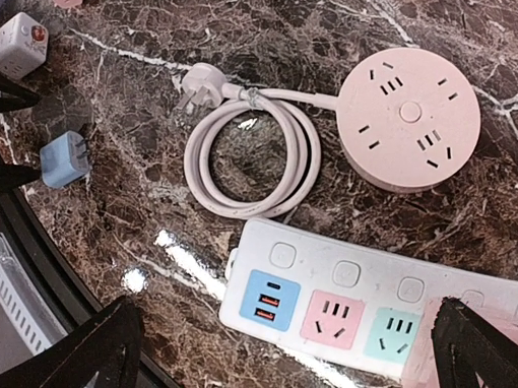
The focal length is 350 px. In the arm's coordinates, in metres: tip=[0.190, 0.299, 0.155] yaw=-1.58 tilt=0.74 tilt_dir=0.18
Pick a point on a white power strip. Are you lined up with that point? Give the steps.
White power strip: at (343, 303)
Going straight down, the gripper lands at: (323, 281)
Error right in the image ~ 0.012 m
Error up in the image ~ -0.015 m
Image right, in the arm's axes = (cos(yaw), sin(yaw)) = (cos(-1.58), sin(-1.58)) = (-0.009, -1.000)
Image up, in the arm's axes = (-sin(yaw), cos(yaw)) = (1.000, -0.009)
Move = error right * image right + error up * image up = 0.012 * (-0.009, -1.000) + (-0.015) * (1.000, -0.009) = (-0.015, -0.012) m
Goal = tip + move = (0.190, 0.299) + (-0.015, -0.012) = (0.175, 0.287) m
Distance to move = sqrt((-0.015)**2 + (-0.012)**2) = 0.019 m
Lined up (within 0.02 m)? 0.019 < 0.02, so yes
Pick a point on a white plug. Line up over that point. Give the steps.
White plug: at (18, 51)
Going straight down, the gripper lands at: (323, 281)
Error right in the image ~ -0.336 m
Error up in the image ~ 0.216 m
Image right, in the arm's axes = (cos(yaw), sin(yaw)) = (cos(-1.58), sin(-1.58)) = (-0.009, -1.000)
Image up, in the arm's axes = (-sin(yaw), cos(yaw)) = (1.000, -0.009)
Move = error right * image right + error up * image up = -0.336 * (-0.009, -1.000) + 0.216 * (1.000, -0.009) = (0.219, 0.334) m
Goal = tip + move = (0.190, 0.299) + (0.219, 0.334) = (0.409, 0.633) m
Distance to move = sqrt(0.219**2 + 0.334**2) = 0.399 m
Already lined up (within 0.02 m)? 0.399 >= 0.02, so no
